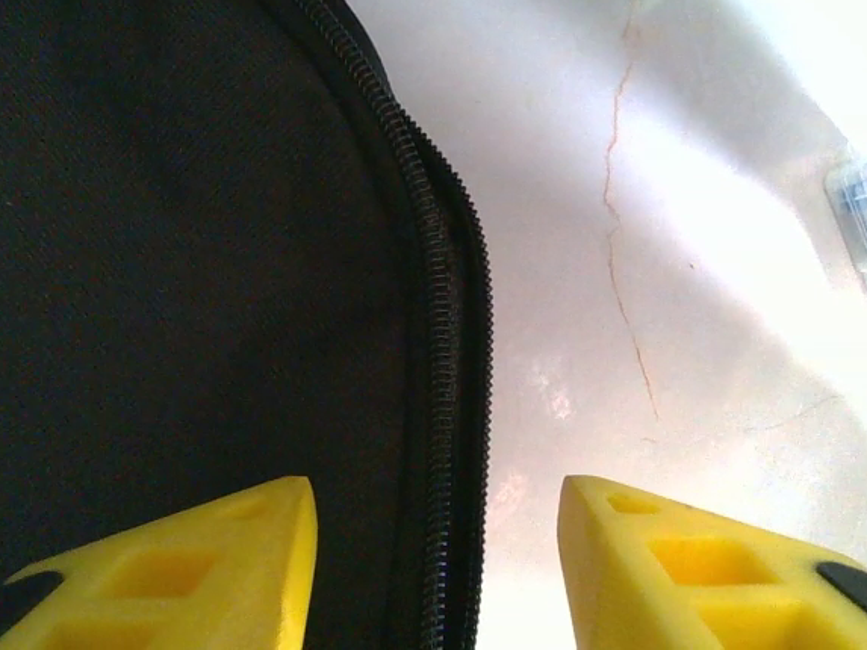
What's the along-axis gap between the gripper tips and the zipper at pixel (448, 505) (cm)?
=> 2.3 cm
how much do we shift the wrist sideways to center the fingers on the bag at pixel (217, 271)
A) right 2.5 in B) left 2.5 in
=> B)
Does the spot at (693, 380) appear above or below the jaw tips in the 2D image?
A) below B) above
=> B)
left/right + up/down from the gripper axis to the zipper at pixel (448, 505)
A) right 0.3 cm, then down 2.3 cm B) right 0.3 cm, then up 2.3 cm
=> A)
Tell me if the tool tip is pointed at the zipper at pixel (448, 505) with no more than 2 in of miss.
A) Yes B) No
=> A)
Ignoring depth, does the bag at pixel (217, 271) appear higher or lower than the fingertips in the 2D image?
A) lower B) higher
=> B)
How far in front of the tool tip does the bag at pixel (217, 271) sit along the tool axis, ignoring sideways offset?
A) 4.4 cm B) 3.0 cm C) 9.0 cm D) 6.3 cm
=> C)
